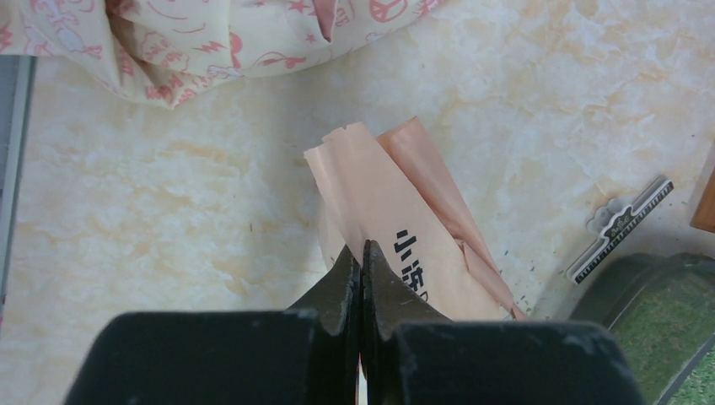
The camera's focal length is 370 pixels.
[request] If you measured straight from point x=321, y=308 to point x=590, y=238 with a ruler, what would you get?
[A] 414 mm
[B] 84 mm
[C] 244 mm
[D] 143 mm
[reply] A
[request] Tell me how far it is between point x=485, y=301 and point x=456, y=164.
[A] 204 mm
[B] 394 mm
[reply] A
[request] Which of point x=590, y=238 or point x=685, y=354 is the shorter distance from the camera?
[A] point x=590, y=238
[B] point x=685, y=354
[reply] B
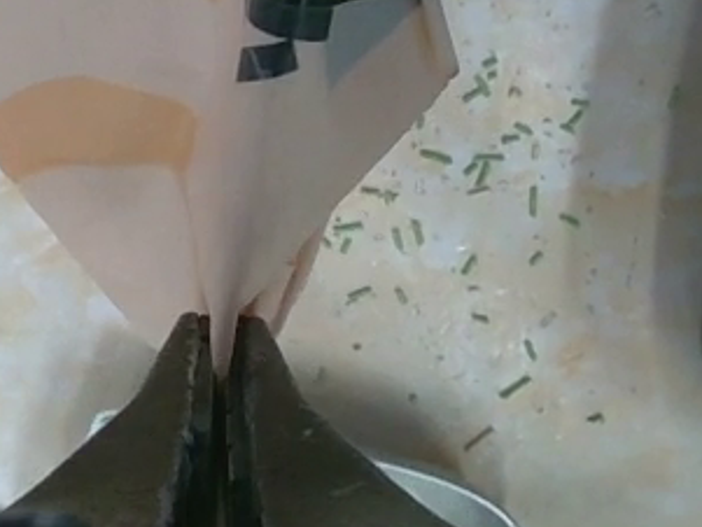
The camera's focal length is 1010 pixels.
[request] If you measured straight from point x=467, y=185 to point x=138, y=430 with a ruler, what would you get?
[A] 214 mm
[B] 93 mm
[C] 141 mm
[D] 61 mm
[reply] A
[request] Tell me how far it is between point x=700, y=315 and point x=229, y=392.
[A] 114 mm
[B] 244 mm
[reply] B
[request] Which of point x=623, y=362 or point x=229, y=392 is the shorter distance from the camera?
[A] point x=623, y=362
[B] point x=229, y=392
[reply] B
